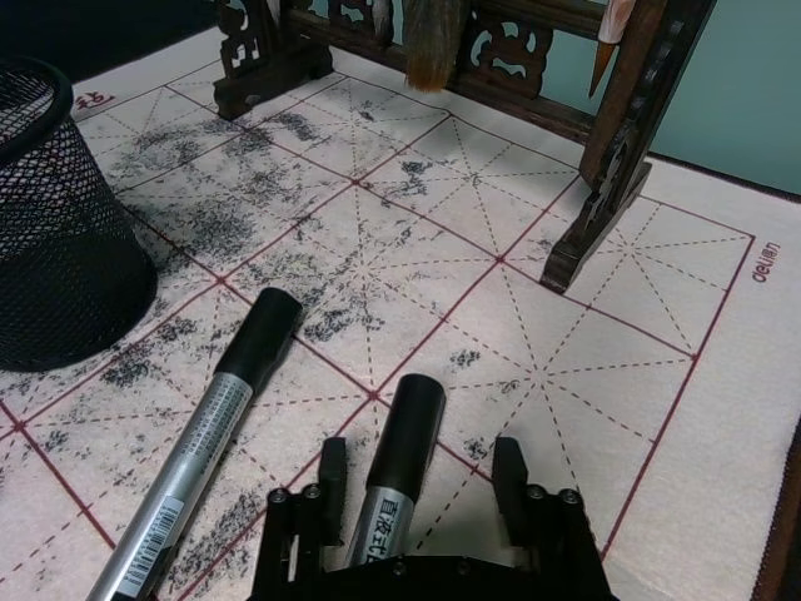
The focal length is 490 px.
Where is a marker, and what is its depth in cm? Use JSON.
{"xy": [143, 554], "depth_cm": 15.3}
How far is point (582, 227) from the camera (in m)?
0.222
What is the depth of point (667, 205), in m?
0.278
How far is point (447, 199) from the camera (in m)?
0.281
